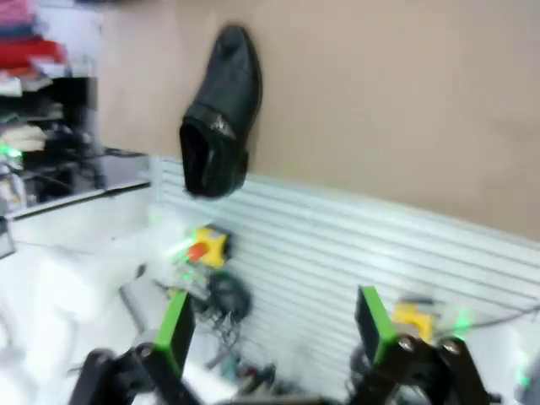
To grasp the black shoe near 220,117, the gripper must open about 9.7 cm.
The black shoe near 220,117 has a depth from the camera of 41.0 cm.
